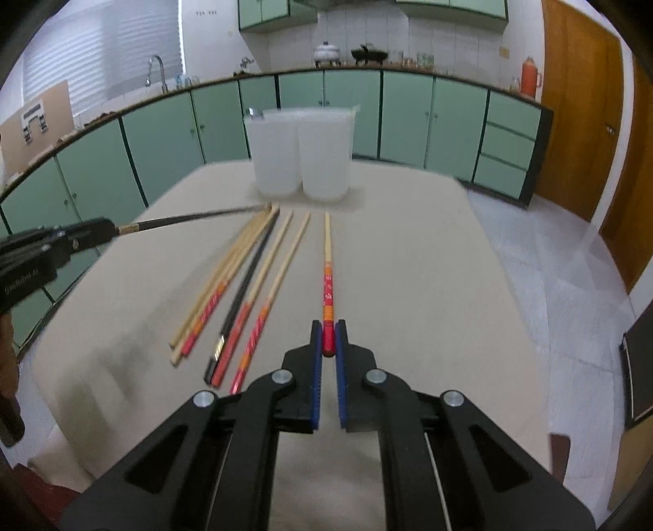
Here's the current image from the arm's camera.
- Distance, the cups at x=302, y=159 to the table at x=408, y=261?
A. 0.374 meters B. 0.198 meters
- B. 0.198 meters
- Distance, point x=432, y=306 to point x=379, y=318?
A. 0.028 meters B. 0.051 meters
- B. 0.051 meters
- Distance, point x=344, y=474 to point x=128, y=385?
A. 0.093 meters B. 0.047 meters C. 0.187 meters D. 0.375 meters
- C. 0.187 meters
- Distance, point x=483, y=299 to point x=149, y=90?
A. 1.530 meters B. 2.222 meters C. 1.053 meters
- B. 2.222 meters
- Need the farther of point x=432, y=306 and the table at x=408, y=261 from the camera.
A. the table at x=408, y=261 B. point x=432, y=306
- A. the table at x=408, y=261
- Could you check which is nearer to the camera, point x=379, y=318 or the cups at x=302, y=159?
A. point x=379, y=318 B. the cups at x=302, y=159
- A. point x=379, y=318
